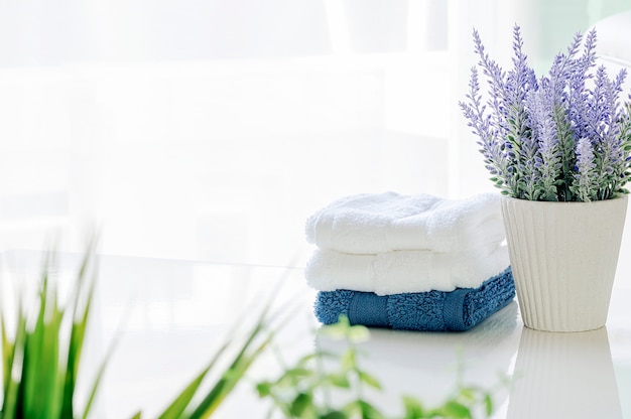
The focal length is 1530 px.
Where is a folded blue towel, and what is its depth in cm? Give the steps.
Location: (418, 307)
Opposite edges: (316, 313), (513, 297)
Apparent size = √((513 − 316)² + (313 − 297)²) = 198 px
Physical size ≈ 19.8 cm
Depth = focal length × physical size / apparent size = 1530 × 19.8 / 198 = 153.0 cm
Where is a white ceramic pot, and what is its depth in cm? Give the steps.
Location: (563, 260)
Opposite edges: (563, 202), (563, 330)
Apparent size = 330 − 202 = 128 px
Physical size ≈ 12.6 cm
Depth = focal length × physical size / apparent size = 1530 × 12.6 / 128 = 150.6 cm
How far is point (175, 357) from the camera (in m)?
1.490
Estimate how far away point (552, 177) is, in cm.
148.3
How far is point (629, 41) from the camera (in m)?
1.695
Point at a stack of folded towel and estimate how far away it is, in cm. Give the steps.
Location: (410, 261)
Opposite edges: (311, 259), (507, 263)
Apparent size = √((507 − 311)² + (263 − 259)²) = 196 px
Physical size ≈ 19.4 cm
Depth = focal length × physical size / apparent size = 1530 × 19.4 / 196 = 151.4 cm
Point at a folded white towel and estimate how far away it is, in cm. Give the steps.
Location: (403, 270)
Opposite edges: (304, 274), (508, 264)
Apparent size = √((508 − 304)² + (274 − 264)²) = 204 px
Physical size ≈ 20.1 cm
Depth = focal length × physical size / apparent size = 1530 × 20.1 / 204 = 150.8 cm
